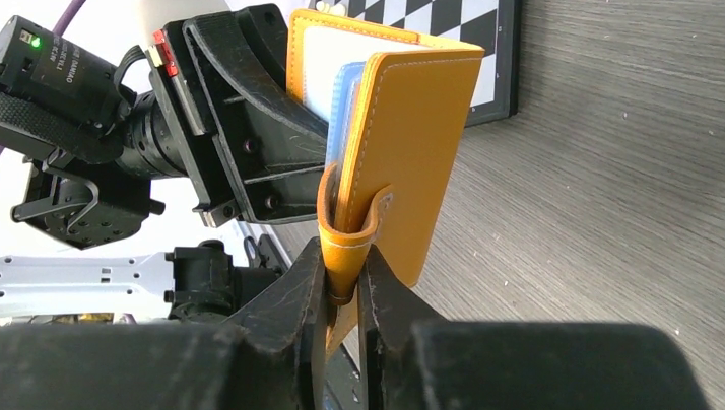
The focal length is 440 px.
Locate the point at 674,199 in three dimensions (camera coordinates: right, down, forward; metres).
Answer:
(0.165, -0.003, 0.233)

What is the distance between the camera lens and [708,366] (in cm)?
21.3

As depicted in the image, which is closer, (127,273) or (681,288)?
(681,288)

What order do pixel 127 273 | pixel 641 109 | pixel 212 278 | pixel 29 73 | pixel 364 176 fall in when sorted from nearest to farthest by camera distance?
1. pixel 364 176
2. pixel 29 73
3. pixel 641 109
4. pixel 127 273
5. pixel 212 278

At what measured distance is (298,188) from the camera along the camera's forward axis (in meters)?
0.213

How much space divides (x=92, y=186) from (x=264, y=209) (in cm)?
13.6

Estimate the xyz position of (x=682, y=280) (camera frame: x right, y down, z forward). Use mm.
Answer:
(163, 38, 225)

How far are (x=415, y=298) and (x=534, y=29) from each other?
29.1cm

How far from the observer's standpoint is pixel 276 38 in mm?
211

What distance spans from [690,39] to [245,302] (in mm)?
483

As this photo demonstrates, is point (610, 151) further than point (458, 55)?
Yes

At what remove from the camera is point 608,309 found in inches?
9.95

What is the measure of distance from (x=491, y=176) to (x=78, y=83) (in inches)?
10.70

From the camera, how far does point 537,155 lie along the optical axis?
0.303 metres

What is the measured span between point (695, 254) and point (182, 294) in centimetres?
44.8

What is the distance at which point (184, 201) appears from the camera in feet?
2.596

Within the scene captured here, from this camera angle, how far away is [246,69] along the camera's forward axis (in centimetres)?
19.3

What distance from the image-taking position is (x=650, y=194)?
9.55 inches

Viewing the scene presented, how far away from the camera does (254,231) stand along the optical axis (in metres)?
0.705

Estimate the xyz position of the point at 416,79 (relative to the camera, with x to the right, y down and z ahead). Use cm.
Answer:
(1.5, -3.4, 11.8)

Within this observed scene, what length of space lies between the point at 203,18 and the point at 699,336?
0.276 metres

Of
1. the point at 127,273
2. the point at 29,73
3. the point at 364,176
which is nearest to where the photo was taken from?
the point at 364,176

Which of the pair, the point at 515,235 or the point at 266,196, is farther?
the point at 515,235
